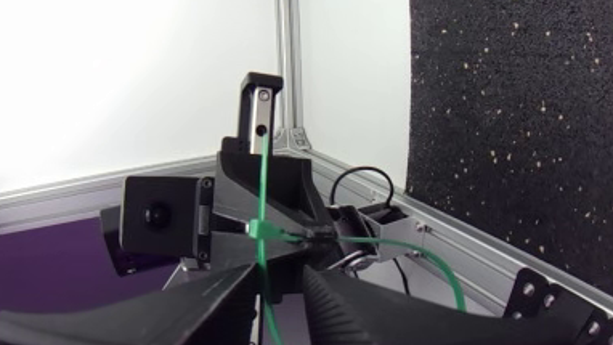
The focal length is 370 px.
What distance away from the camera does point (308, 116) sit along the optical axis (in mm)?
782

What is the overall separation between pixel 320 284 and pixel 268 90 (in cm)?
13.2

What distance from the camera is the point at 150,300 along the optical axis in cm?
6.0

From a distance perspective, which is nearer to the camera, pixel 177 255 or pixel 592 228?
pixel 177 255

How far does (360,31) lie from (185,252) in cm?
49.6

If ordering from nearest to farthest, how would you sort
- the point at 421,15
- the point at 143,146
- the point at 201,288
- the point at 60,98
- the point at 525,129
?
1. the point at 201,288
2. the point at 525,129
3. the point at 421,15
4. the point at 60,98
5. the point at 143,146

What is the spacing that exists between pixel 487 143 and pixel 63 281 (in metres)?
2.37

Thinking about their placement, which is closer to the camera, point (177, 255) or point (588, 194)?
point (177, 255)

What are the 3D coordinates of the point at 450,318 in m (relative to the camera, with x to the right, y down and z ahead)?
(0.026, 0.026, 0.058)

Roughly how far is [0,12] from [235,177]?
0.71 metres

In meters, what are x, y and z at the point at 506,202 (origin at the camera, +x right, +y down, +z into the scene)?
(0.228, 0.034, 0.371)

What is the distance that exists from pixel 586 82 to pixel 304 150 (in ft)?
1.96

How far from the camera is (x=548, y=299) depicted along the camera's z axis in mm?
295

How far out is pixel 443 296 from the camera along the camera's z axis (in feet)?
1.61

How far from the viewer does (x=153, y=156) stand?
0.71 meters

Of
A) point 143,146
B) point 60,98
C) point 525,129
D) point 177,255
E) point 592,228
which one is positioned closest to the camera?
point 177,255

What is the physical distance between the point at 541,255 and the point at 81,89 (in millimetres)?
792

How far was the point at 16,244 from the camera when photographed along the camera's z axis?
184.9 centimetres

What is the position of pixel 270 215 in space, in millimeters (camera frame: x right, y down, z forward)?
(-13, 15, 128)

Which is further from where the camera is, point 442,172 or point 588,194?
point 442,172

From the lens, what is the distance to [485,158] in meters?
0.39

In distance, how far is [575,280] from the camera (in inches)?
11.48

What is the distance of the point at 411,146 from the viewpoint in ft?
1.64
